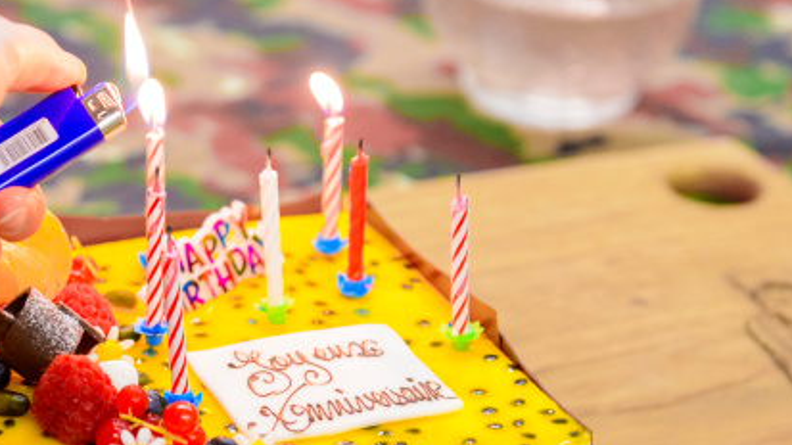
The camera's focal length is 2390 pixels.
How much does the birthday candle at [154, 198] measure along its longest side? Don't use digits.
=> Three inches.
